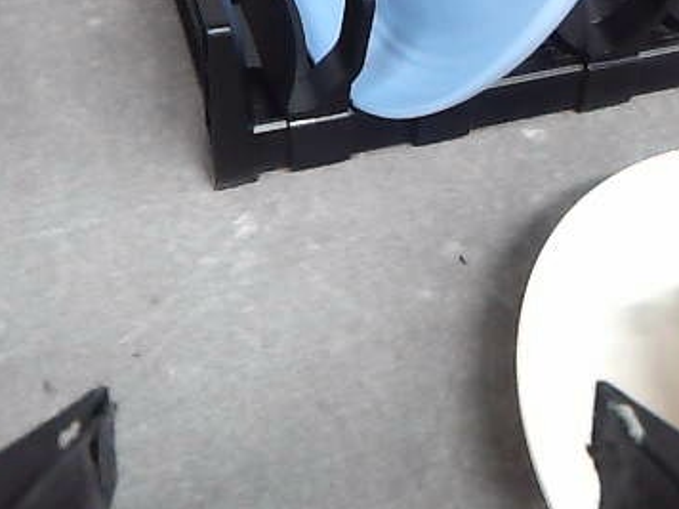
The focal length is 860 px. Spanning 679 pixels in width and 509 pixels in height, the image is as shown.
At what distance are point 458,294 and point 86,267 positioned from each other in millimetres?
130

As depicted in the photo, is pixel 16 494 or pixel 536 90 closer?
pixel 16 494

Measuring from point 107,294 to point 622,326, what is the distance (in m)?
0.177

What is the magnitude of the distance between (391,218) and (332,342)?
56mm

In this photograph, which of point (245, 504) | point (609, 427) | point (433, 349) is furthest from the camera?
point (433, 349)

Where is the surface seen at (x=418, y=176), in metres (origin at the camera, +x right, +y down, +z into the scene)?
(0.031, -0.030, 0.335)

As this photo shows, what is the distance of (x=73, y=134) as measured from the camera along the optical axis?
1.085 feet

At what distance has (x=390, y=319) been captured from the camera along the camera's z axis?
30.2cm

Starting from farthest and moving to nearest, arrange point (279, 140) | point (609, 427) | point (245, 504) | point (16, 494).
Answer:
point (279, 140)
point (245, 504)
point (609, 427)
point (16, 494)

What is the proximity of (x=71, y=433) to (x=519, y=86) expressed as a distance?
0.268 meters

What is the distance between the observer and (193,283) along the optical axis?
303 mm

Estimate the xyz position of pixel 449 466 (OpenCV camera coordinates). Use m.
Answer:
(0.035, 0.067, 0.277)

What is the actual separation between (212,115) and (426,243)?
0.091m

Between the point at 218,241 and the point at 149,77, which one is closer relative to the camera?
the point at 218,241

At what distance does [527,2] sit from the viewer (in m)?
0.254

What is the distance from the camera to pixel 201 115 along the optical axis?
0.341 m

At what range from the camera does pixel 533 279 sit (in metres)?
0.288

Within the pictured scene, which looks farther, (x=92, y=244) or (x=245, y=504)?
(x=92, y=244)

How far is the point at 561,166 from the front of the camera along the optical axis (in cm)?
34.3

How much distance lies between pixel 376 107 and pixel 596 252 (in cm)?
9.3

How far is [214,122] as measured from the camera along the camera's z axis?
0.972 ft

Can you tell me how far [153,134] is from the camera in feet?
1.096

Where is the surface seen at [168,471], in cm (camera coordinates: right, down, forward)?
(-5.2, 6.6, 26.9)
